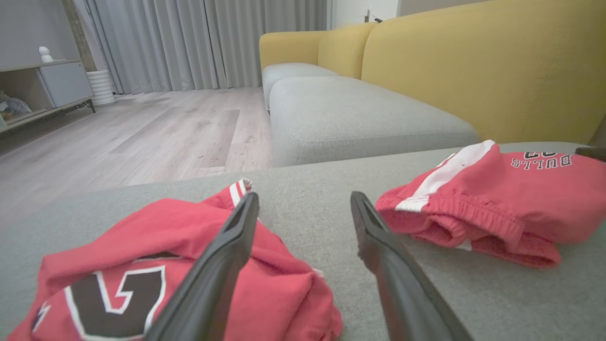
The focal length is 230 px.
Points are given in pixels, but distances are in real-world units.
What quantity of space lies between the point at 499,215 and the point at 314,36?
9.096 feet

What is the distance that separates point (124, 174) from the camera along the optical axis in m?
1.130

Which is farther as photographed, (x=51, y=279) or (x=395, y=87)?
(x=395, y=87)

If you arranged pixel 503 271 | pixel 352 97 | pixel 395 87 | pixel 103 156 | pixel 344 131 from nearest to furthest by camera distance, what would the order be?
pixel 503 271
pixel 344 131
pixel 352 97
pixel 395 87
pixel 103 156

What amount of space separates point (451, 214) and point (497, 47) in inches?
28.93

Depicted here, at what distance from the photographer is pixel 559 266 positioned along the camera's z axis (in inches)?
6.91

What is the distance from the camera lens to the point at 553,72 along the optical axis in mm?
511

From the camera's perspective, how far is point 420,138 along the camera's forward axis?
1.968 ft

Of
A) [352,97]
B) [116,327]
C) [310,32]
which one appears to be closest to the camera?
[116,327]

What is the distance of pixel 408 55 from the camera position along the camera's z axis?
3.281ft

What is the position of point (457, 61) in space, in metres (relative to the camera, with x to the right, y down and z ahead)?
(0.508, -0.392, 0.744)

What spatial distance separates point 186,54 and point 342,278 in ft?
12.060

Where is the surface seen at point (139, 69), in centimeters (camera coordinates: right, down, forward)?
(-215.2, -146.8, 298.4)

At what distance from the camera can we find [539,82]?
53.3cm

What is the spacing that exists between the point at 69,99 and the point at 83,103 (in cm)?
63.6

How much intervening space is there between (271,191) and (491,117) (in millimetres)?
704

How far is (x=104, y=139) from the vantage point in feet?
5.123

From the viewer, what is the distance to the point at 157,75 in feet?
10.034

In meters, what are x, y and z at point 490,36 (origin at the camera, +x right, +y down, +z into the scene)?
(0.530, -0.408, 0.628)

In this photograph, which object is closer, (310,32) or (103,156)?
(103,156)

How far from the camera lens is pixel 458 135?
0.622 m

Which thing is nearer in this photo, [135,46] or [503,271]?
[503,271]

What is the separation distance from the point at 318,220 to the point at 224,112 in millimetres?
2098
